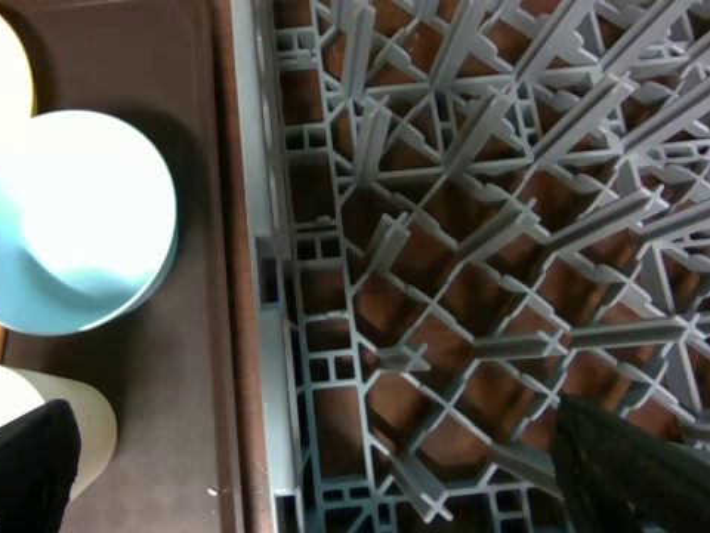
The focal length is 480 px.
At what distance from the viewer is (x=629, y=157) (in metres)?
0.29

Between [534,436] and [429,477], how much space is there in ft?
0.22

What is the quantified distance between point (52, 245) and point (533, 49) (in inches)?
11.77

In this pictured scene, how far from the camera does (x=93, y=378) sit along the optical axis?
0.26 metres

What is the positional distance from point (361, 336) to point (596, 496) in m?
0.18

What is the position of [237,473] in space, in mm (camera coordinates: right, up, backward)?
(-63, -111, -252)

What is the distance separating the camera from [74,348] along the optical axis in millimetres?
258

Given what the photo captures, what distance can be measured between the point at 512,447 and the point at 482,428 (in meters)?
0.02

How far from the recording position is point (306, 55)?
11.63 inches

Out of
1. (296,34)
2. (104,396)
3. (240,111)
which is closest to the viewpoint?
(240,111)

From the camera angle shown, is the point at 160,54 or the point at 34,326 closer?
the point at 34,326

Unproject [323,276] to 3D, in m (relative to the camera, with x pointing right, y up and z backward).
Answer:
(-0.019, -0.005, -0.270)

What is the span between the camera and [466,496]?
0.832 feet

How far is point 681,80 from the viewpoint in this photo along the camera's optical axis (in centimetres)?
31.1

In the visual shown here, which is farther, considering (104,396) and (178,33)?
(178,33)

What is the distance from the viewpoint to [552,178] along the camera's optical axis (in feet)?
0.98

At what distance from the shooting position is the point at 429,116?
294mm

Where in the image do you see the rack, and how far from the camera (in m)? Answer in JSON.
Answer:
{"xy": [502, 222], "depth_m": 0.216}
